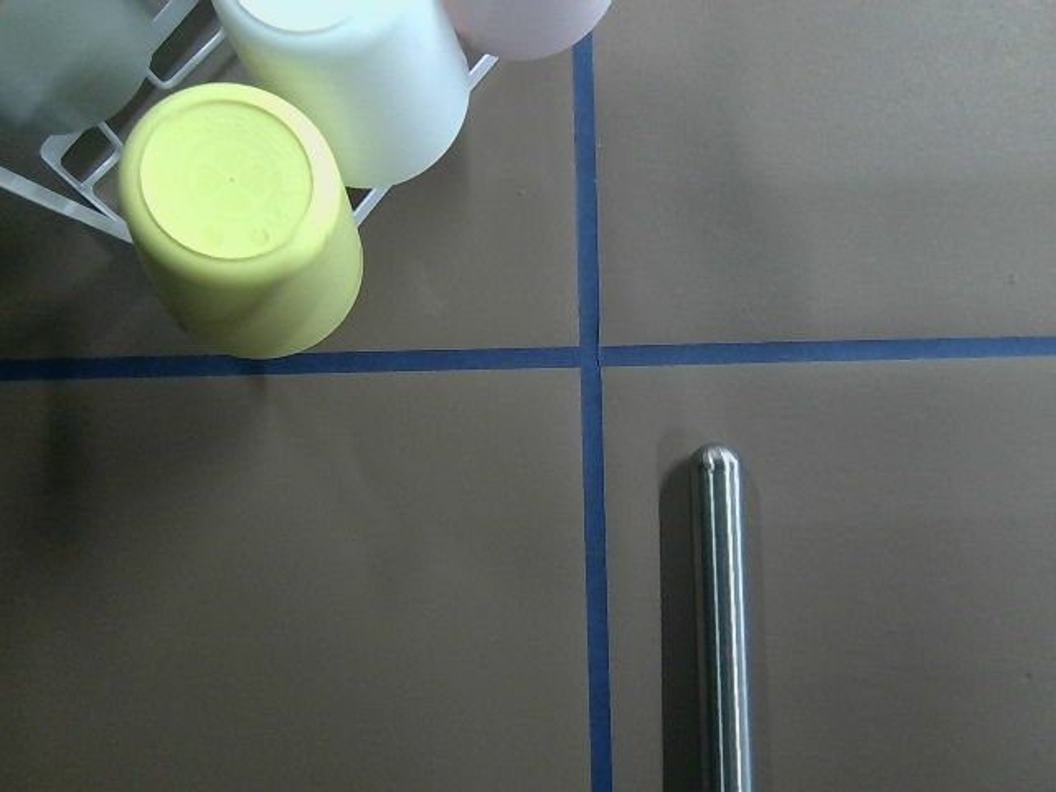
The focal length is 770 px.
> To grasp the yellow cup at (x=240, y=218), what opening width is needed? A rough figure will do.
approximately 6 cm
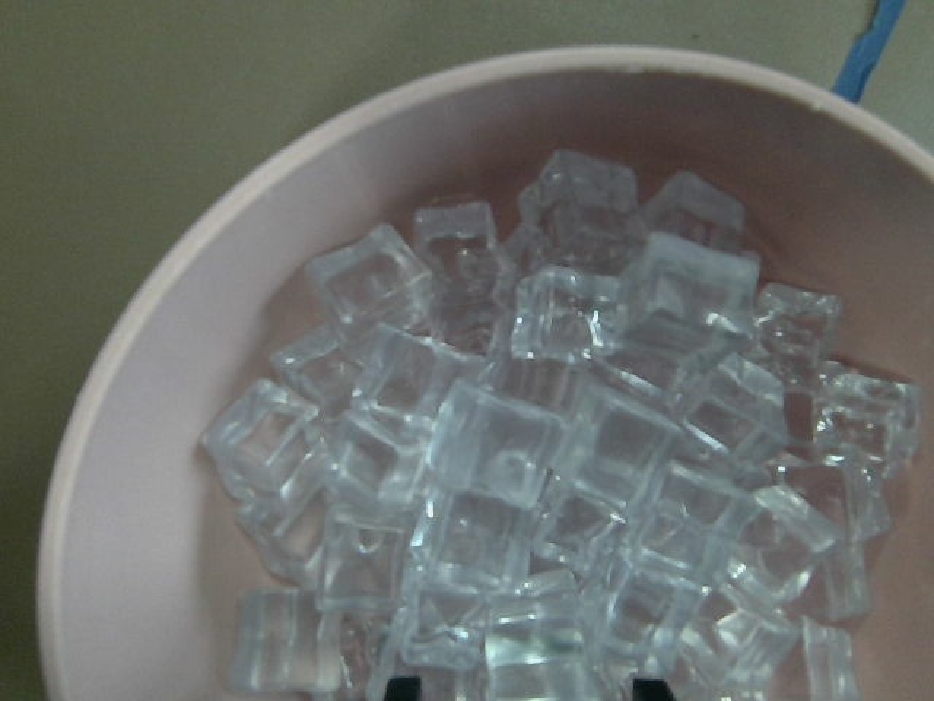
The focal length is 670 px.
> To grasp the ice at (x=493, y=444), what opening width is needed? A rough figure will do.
approximately 3 cm
